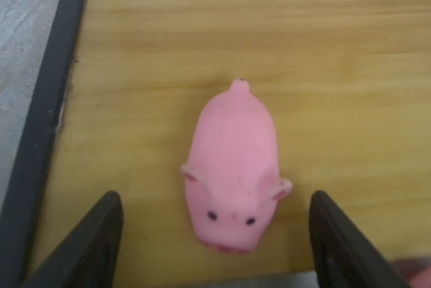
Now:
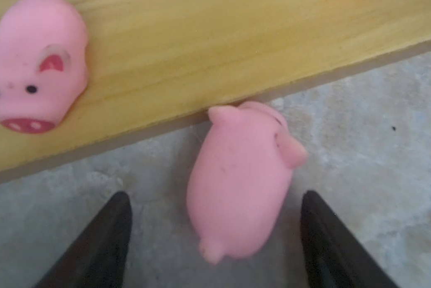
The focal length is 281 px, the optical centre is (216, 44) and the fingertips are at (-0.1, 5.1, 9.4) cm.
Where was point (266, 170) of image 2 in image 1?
out of view
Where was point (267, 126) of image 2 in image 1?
out of view
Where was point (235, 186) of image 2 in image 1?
out of view
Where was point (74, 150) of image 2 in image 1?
[258, 276]
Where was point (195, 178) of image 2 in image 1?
out of view
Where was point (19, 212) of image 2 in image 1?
out of view
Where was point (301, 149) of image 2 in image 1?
out of view
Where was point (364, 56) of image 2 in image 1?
out of view
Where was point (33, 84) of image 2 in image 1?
[254, 216]
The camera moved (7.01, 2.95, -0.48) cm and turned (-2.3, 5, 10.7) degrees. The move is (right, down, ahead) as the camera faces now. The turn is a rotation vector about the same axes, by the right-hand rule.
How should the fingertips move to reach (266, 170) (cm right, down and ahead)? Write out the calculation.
Match in image 1: out of view, so can't triangulate
Depth ≈ 8.4 cm
Right of the camera ≈ 1.5 cm
Down from the camera ≈ 3.5 cm
From the fingertips = (right, down, depth) − fingertips = (1.5, 3.5, 8.4) − (-0.1, 5.1, 9.4) = (1.6, -1.6, -1.0) cm
Between the fingers? no
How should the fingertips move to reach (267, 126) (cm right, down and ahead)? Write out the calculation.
Match in image 1: out of view, so can't triangulate
Depth ≈ 9.0 cm
Right of the camera ≈ 1.6 cm
Down from the camera ≈ 2.4 cm
From the fingertips = (right, down, depth) − fingertips = (1.6, 2.4, 9.0) − (-0.1, 5.1, 9.4) = (1.7, -2.7, -0.4) cm
Between the fingers? no
